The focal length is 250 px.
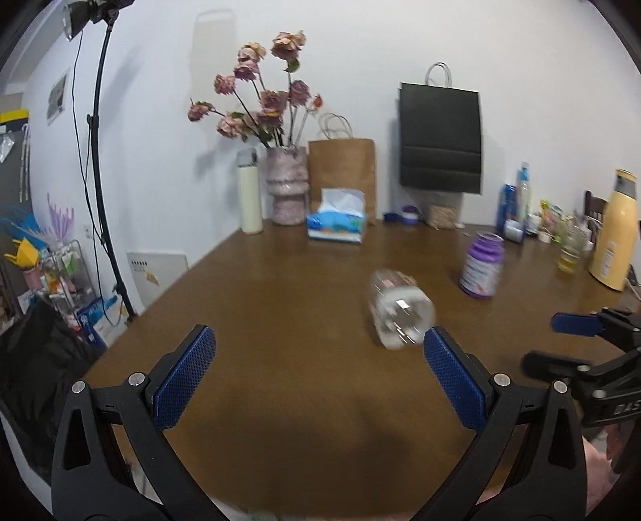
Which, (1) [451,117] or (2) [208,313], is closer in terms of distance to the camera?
(2) [208,313]

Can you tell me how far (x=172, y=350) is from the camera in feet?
0.82

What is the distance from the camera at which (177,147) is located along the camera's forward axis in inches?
31.12

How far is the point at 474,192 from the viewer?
61.9cm

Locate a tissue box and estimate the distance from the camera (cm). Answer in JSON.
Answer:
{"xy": [337, 221], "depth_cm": 59.1}

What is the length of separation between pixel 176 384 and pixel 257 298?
30.8 cm

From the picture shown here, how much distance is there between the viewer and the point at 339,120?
28.23 inches

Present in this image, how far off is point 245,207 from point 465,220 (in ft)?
2.49

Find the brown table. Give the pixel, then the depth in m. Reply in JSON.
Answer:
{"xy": [281, 301], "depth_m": 0.362}

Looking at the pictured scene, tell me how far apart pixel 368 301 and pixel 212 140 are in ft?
2.60

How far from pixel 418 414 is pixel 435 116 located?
0.71 meters

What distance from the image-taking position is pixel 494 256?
317mm

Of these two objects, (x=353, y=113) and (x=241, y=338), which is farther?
(x=353, y=113)

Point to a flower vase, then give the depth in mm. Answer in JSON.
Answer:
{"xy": [287, 184], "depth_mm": 698}

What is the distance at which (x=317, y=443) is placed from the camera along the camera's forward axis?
6.22 inches

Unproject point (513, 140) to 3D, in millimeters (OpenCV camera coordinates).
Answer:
(740, -436, 644)

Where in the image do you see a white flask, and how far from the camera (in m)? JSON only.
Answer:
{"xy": [249, 191], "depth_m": 0.646}

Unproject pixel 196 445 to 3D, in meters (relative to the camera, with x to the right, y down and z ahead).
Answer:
(-0.104, 0.163, 0.143)

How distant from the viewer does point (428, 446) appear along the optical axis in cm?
14.3

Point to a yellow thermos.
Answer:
(615, 233)

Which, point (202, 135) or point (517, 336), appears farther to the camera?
point (202, 135)

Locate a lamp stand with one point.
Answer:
[95, 160]

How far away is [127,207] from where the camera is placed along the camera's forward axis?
90.7cm
